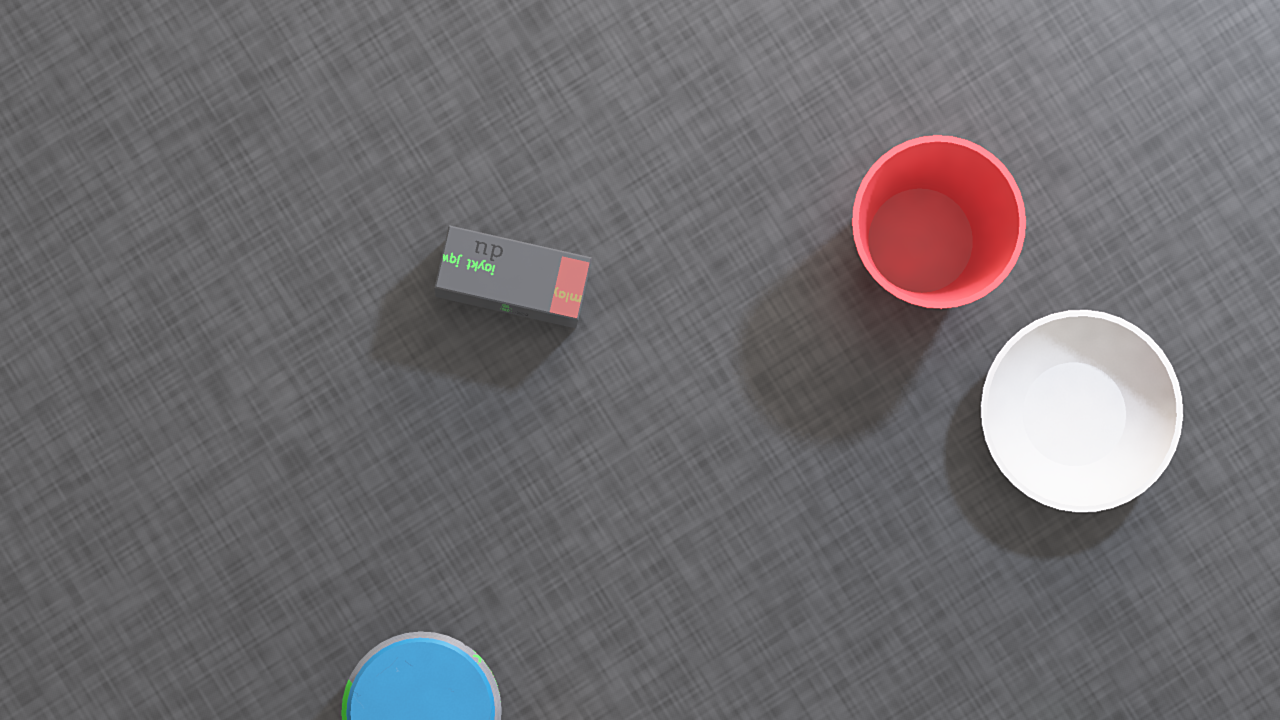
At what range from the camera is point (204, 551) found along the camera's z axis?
1964mm

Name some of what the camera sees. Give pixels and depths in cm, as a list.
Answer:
- box (512,276): 193.2 cm

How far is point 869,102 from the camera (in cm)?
199.4

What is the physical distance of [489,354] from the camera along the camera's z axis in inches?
77.84

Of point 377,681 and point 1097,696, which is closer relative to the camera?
point 377,681

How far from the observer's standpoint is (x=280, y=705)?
1.959 meters

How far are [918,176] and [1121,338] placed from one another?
0.430 ft

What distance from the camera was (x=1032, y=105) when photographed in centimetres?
199.7

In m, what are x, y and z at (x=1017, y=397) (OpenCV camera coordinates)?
(0.191, 0.019, 1.978)

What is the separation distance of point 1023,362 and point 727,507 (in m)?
0.167

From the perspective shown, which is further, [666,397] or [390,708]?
[666,397]

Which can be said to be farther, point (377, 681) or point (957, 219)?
point (957, 219)

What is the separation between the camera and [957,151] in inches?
75.45

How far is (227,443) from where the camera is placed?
1969 millimetres

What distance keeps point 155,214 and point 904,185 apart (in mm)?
380

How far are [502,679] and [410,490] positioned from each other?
4.17 inches

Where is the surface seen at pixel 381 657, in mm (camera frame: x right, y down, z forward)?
(-123, 141, 1850)

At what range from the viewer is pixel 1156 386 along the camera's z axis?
197.0 cm
